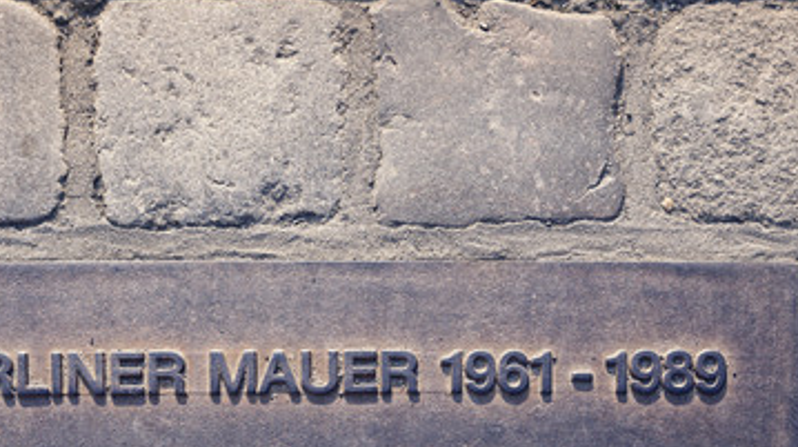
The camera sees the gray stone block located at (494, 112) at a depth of 68.4 cm.
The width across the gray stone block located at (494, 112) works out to 15.5 cm.
